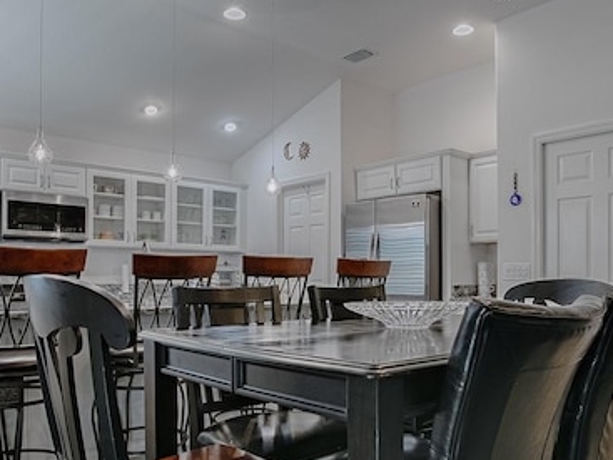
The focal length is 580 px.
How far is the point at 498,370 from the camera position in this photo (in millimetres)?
959

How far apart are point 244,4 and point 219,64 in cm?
88

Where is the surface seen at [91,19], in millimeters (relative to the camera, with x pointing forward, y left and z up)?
(4498, 1610, 1552)

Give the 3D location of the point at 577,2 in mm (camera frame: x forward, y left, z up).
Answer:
(4118, -1840, 1524)

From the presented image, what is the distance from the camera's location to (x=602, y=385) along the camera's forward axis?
4.56 feet

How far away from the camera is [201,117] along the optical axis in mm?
6092

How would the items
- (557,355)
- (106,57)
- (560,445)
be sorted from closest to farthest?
(557,355)
(560,445)
(106,57)

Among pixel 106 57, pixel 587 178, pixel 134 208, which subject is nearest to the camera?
pixel 587 178

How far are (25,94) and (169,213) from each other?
1.74m

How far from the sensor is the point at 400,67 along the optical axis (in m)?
5.55

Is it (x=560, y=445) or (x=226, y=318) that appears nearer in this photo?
(x=560, y=445)

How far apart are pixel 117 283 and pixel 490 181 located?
377 cm

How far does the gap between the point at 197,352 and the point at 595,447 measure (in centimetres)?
103

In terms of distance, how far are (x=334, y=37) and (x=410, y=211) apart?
160 centimetres

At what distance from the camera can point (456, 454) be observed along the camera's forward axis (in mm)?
971

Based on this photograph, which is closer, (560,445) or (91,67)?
(560,445)

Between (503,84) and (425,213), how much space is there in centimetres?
120

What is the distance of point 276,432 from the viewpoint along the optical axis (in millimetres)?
1620

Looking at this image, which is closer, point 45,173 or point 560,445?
point 560,445

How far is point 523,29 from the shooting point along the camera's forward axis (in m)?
4.39

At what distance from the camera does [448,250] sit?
5051mm

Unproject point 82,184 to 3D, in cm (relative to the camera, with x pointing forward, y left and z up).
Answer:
(566, 217, 42)

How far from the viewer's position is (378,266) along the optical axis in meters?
3.69
